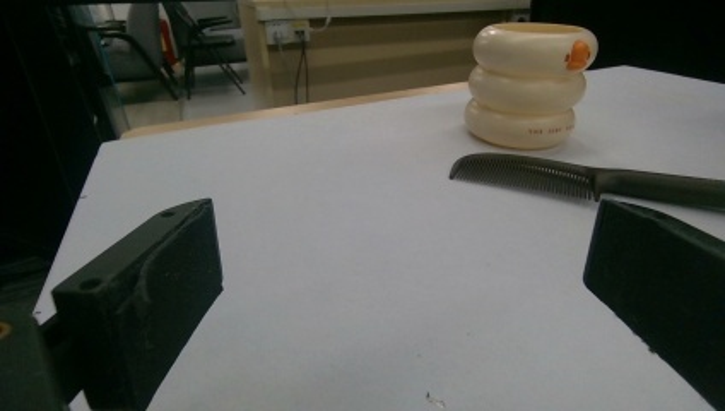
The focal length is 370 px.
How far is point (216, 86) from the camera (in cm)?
335.4
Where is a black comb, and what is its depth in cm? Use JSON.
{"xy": [583, 180], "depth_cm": 27.4}
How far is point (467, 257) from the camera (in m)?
0.220
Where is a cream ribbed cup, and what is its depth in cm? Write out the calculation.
Position in the image: (532, 83)
Opposite edges: (469, 78), (584, 92)
Apparent size = sqrt((584 - 469)^2 + (92 - 78)^2) = 116 px
True size ≈ 10.0 cm
Distance = focal length * true size / apparent size = 370 * 10.0 / 116 = 31.9 cm
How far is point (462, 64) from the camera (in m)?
1.829
